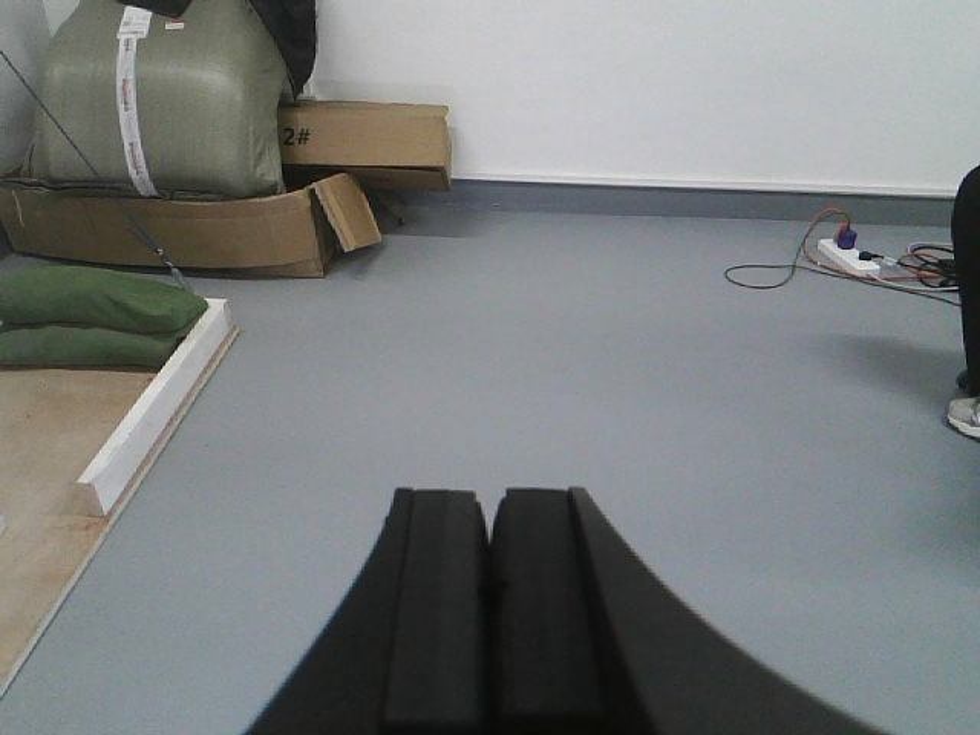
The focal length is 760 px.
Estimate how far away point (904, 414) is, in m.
1.662
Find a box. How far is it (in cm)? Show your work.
Pixel: (392, 146)
Edge pixels: (365, 103), (365, 187)
Span in pixels = 187 - 103 = 84 px
Actual span ~ 25.7 cm
Depth = focal length * actual span / span in pixels = 760 * 25.7 / 84 = 232.5 cm
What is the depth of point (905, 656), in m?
1.141
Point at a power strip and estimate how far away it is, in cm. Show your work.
Pixel: (846, 259)
Edge pixels: (818, 241), (876, 274)
Span in pixels = sqrt((876 - 818)**2 + (274 - 241)**2) = 67 px
Actual span ~ 21.3 cm
Depth = focal length * actual span / span in pixels = 760 * 21.3 / 67 = 241.6 cm
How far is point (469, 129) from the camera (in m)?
2.497
